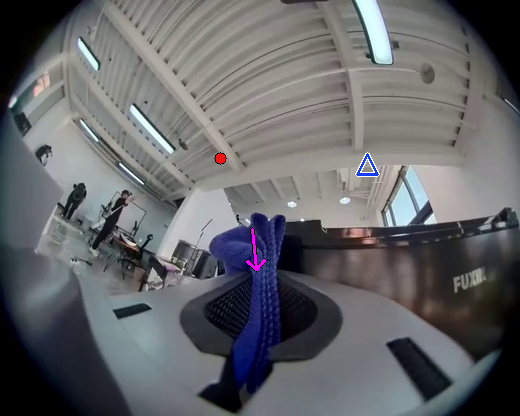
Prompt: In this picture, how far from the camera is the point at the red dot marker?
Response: Its depth is about 2.20 meters.

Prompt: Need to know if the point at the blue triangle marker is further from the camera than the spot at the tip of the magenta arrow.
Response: Yes.

